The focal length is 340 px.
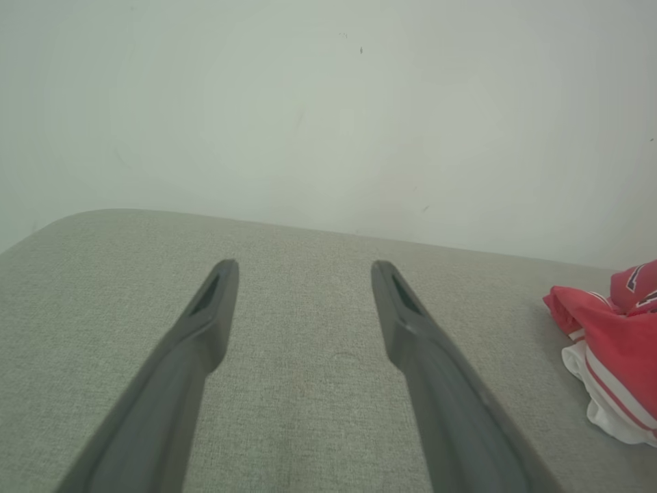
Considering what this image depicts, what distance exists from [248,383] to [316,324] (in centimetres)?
8.2

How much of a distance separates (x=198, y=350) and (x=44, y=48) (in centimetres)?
69.7

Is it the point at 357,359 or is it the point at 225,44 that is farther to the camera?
the point at 225,44

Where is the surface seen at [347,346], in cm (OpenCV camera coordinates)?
(1.5, 8.1, 26.4)

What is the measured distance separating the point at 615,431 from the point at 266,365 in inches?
10.19

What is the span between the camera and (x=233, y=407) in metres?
0.202

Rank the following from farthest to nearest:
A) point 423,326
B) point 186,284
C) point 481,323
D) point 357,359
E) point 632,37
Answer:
point 632,37
point 481,323
point 186,284
point 357,359
point 423,326

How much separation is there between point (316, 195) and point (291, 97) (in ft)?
0.575

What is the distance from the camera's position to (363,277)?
1.188 ft

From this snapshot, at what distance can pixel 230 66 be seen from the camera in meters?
0.531

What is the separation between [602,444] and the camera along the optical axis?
0.769 ft

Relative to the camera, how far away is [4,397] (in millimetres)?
175

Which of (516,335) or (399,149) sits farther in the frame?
(399,149)

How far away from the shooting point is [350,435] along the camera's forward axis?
203 mm

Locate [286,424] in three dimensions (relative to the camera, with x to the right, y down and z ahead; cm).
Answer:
(-2.6, 11.3, 20.1)

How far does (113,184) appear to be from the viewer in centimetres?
58.6

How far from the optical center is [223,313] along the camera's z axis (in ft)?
0.276

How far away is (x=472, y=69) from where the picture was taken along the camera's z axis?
1.868ft

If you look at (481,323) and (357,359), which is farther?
(481,323)

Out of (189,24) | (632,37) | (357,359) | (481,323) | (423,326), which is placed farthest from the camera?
(632,37)

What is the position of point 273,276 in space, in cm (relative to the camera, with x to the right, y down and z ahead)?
(-5.6, 3.1, 33.2)

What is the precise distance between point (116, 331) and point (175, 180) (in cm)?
42.5

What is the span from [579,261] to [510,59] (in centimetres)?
44.9
